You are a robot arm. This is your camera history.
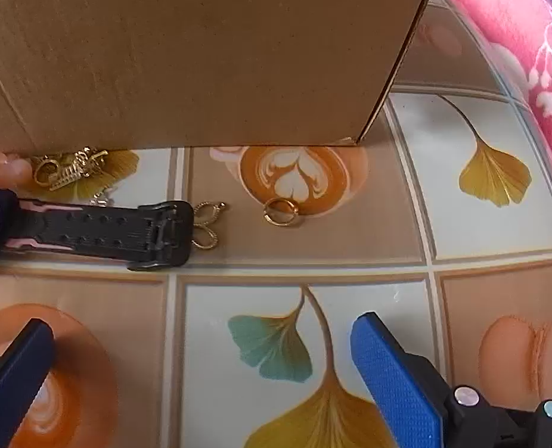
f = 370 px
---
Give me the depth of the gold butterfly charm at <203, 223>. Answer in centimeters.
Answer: 13.2 cm.
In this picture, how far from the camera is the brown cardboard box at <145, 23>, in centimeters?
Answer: 8.8 cm.
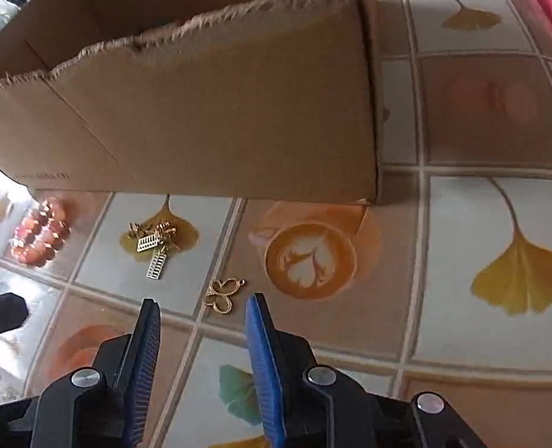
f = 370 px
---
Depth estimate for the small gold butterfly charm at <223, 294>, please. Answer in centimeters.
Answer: 17.7 cm.
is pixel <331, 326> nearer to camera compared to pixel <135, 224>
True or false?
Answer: True.
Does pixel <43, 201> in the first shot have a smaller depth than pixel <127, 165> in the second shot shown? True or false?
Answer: True.
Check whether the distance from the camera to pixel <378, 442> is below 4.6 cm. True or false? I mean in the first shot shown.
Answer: False.
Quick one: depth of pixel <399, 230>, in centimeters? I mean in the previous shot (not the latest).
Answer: 14.3 cm.
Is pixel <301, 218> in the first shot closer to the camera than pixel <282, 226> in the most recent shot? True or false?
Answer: True.
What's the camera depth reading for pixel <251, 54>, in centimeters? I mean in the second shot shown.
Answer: 11.2 cm.
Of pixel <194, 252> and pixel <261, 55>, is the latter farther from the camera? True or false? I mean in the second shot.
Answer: False.
